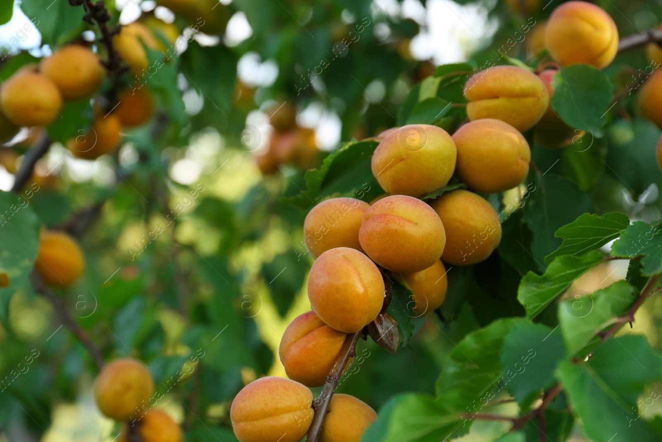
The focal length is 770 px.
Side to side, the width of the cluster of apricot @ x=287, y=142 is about 8.7 centimeters.
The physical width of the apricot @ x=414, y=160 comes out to 4.7 centimeters.
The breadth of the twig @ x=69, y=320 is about 0.9 centimeters.
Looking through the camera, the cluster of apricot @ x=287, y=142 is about 105.1 centimeters away.
